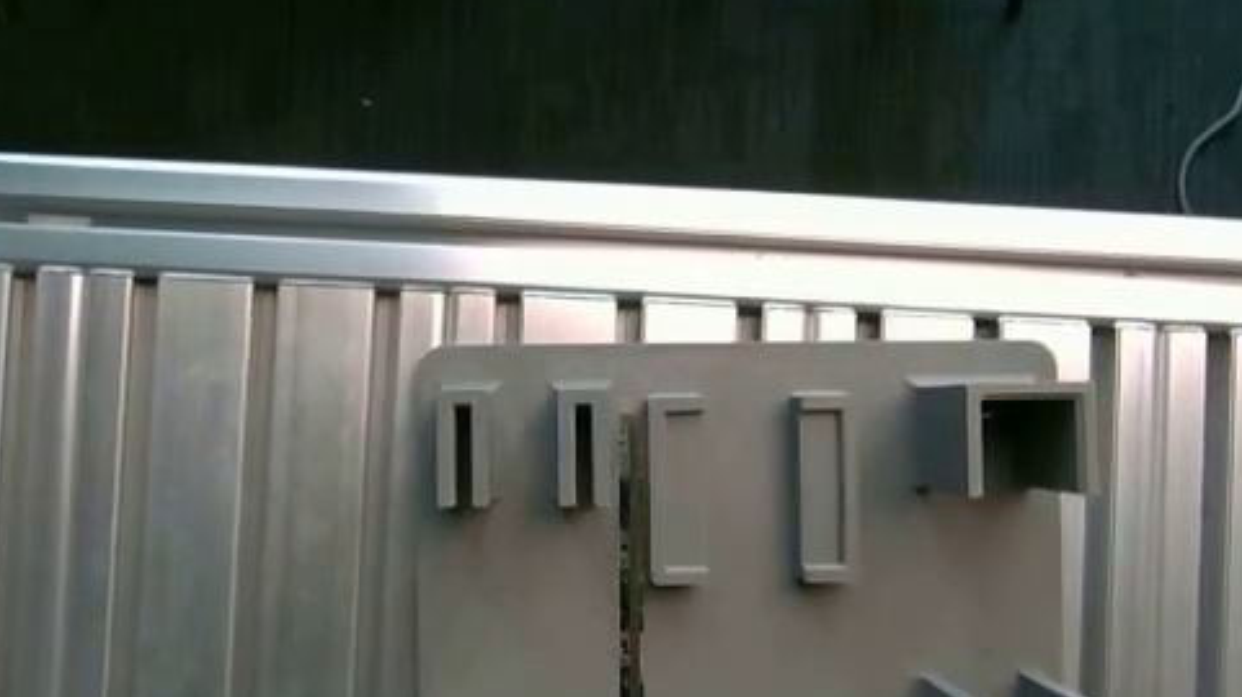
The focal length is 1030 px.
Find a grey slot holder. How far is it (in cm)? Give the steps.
Pixel: (964, 460)
Edge pixels: (917, 437), (1090, 437)
Size in the image = 1090 − 917 = 173 px
True size ≈ 4.9 cm
Depth = focal length × true size / size in the image = 1030 × 4.9 / 173 = 29.2 cm
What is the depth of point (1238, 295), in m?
0.34
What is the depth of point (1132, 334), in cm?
33.9
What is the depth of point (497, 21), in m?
1.14
